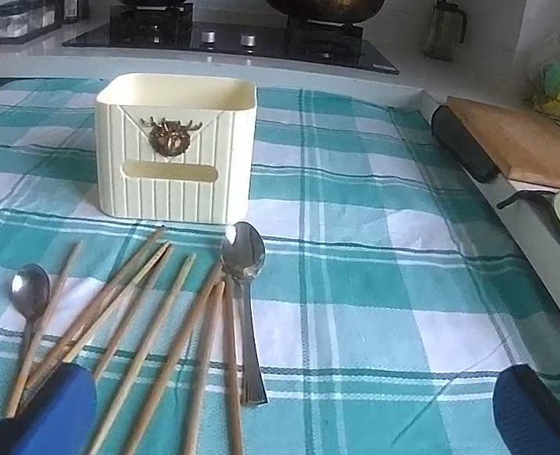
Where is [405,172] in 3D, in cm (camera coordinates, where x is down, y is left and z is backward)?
(-7.8, -17.8, -66.4)

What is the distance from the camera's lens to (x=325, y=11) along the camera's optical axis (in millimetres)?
1005

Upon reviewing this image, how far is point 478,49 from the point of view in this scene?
1114 millimetres

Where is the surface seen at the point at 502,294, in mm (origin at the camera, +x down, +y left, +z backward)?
(67, -220, -439)

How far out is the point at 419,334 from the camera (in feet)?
1.26

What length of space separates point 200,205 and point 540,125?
2.001 feet

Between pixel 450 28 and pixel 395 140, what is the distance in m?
0.68

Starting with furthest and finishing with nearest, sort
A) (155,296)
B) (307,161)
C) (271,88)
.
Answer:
(271,88)
(307,161)
(155,296)

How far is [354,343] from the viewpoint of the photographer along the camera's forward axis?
14.45 inches

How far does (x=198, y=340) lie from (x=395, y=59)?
1017mm

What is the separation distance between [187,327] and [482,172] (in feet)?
1.43

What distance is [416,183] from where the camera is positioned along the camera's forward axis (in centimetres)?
63.3

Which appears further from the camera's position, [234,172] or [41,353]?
[234,172]

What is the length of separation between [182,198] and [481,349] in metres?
0.32

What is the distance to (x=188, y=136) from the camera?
442mm

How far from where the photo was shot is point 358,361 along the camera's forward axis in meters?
0.35

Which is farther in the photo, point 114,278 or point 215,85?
point 215,85

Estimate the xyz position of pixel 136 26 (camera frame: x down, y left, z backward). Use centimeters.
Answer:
(-48.2, 34.8, -105.3)

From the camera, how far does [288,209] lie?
1.762 feet

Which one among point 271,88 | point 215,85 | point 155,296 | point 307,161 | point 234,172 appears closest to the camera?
point 155,296

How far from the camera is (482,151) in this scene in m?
0.61

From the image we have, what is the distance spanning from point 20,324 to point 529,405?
1.188 ft

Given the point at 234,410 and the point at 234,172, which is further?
the point at 234,172
